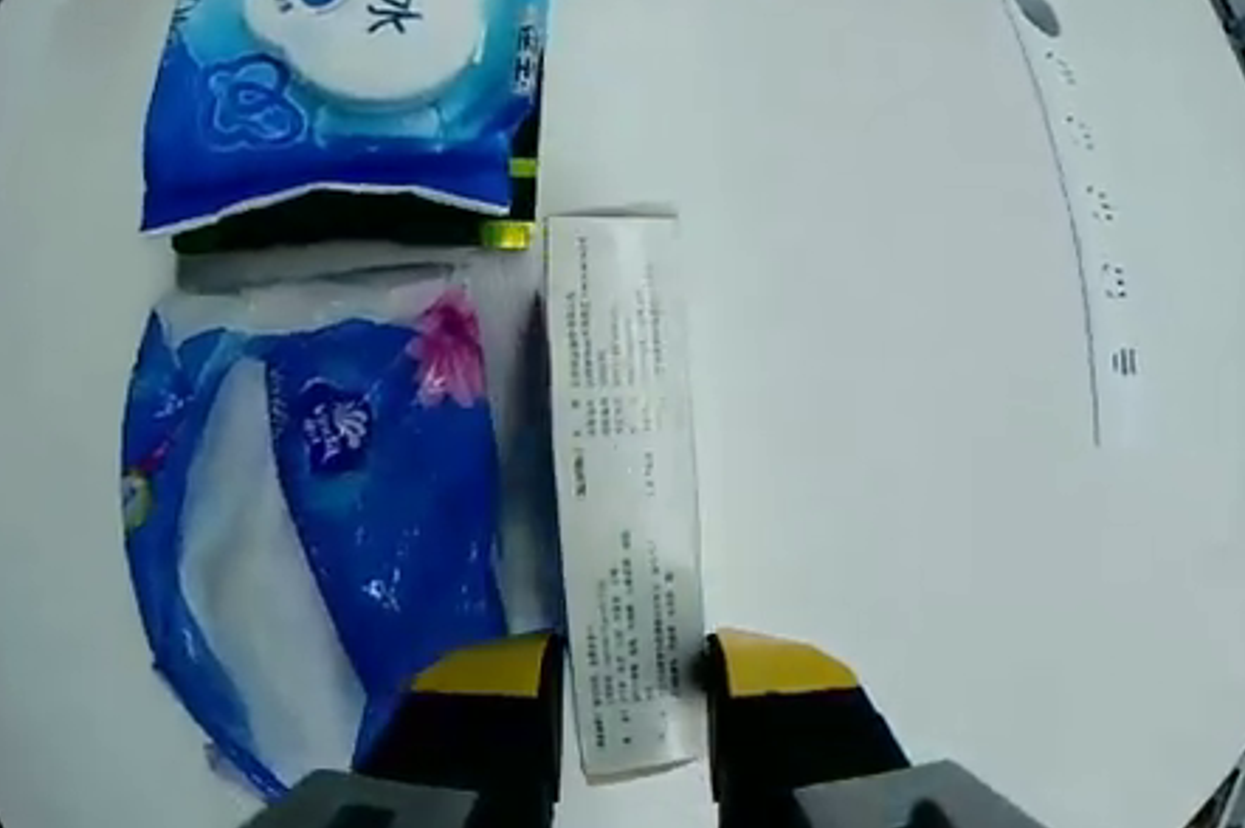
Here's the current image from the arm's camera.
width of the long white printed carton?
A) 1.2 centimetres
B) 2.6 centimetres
B) 2.6 centimetres
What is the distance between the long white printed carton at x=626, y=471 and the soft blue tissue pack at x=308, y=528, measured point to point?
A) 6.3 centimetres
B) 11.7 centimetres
A) 6.3 centimetres
